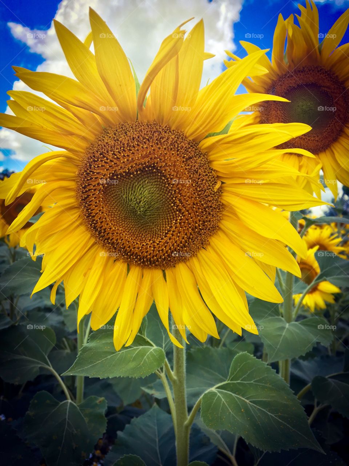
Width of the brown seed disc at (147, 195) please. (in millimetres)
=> 130 mm.
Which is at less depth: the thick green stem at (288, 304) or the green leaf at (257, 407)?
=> The green leaf.
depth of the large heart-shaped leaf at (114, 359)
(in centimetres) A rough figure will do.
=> 38 cm.
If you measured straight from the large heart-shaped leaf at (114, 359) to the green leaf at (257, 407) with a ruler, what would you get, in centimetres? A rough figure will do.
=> 14 cm.
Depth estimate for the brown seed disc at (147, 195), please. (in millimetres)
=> 402 mm.
